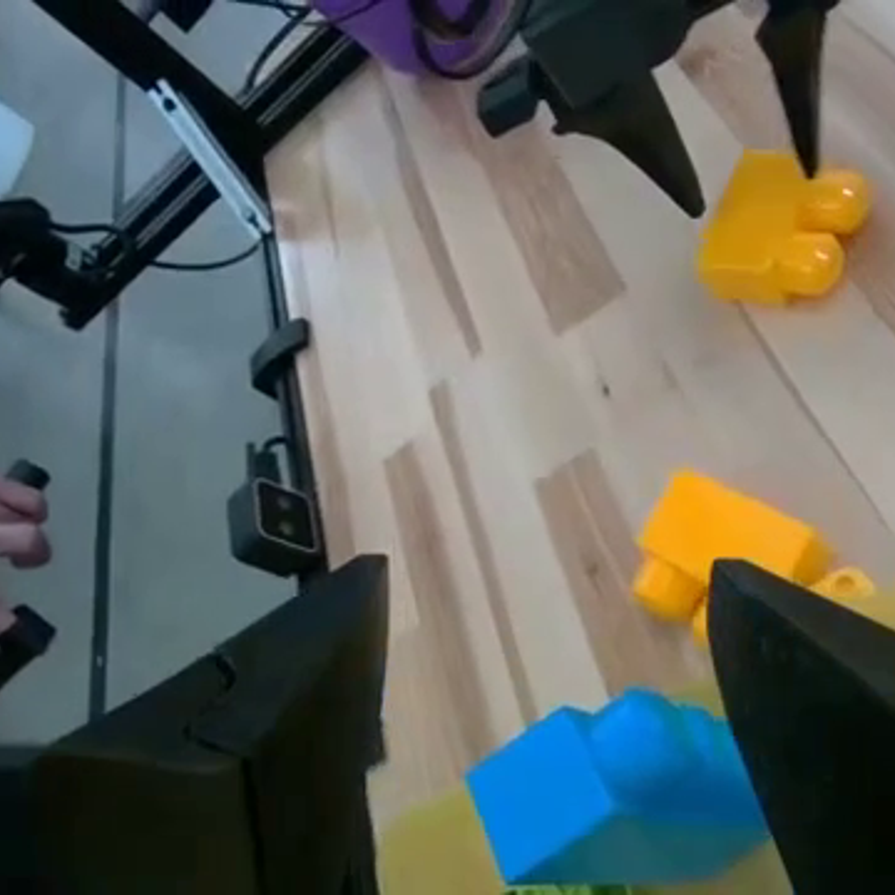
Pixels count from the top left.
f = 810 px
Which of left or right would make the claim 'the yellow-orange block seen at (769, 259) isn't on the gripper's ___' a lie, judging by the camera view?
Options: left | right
right
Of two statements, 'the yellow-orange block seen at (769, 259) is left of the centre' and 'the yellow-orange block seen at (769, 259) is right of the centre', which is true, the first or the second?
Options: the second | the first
the second
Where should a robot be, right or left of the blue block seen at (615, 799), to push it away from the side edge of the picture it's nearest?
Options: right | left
right
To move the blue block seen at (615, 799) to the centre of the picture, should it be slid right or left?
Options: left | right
left
